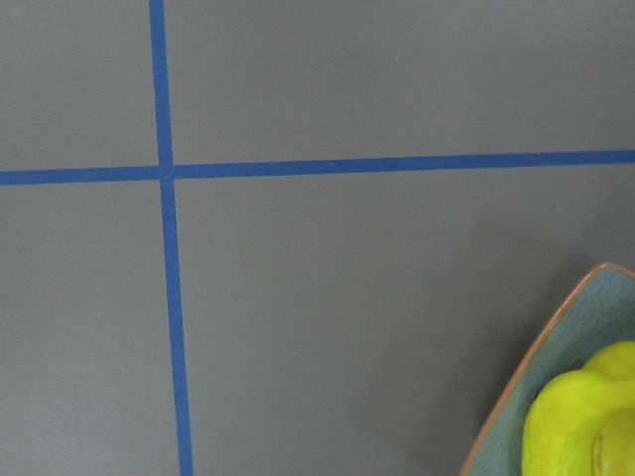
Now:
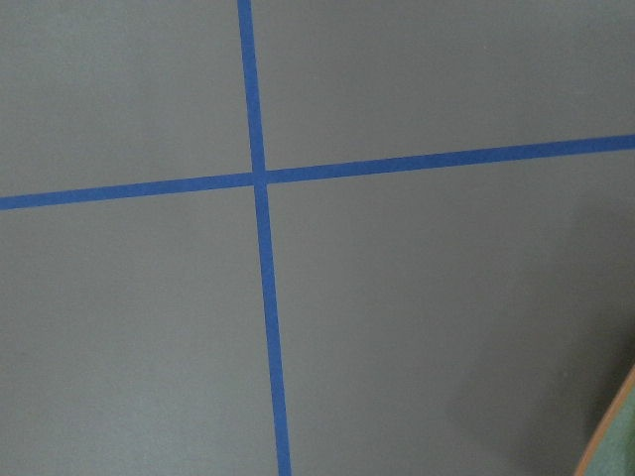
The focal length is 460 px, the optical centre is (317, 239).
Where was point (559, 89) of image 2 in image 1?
[464, 104]
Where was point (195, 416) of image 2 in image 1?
[91, 417]
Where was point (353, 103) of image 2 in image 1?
[266, 102]
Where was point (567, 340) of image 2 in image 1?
[461, 343]
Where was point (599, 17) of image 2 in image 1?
[504, 37]
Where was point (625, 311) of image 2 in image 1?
[515, 317]
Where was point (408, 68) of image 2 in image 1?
[322, 72]
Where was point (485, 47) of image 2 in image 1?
[397, 56]
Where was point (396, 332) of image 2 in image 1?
[301, 333]
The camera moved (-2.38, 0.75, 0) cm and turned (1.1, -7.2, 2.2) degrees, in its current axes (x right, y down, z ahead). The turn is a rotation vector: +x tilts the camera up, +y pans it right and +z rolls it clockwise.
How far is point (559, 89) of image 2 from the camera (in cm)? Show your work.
Match in image 1: (464, 104)
Lens distortion: small
Corrected for the turn = (464, 104) rotated by (-1.1, 7.2, -2.2) degrees = (524, 100)
Disparity in x = 524 − 559 = -35 px
Pixels from centre = 524 − 317 = 207 px
Depth = (focal length × move right − pixels from centre × move ahead) / disparity = (460 × (-2.38) − 207 × 0) / (-35) = (-1094.8 − 0) / (-35) = -1094.8 / (-35) = 31.3 cm
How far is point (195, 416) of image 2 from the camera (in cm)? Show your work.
Match in image 1: (91, 417)
Lens distortion: small
Corrected for the turn = (91, 417) rotated by (-1.1, 7.2, -2.2) degrees = (164, 425)
Disparity in x = 164 − 195 = -31 px
Pixels from centre = 164 − 317 = -153 px
Depth = (focal length × move right − pixels from centre × move ahead) / disparity = (460 × (-2.38) − (-153) × 0) / (-31) = (-1094.8 − 0) / (-31) = -1094.8 / (-31) = 35.3 cm
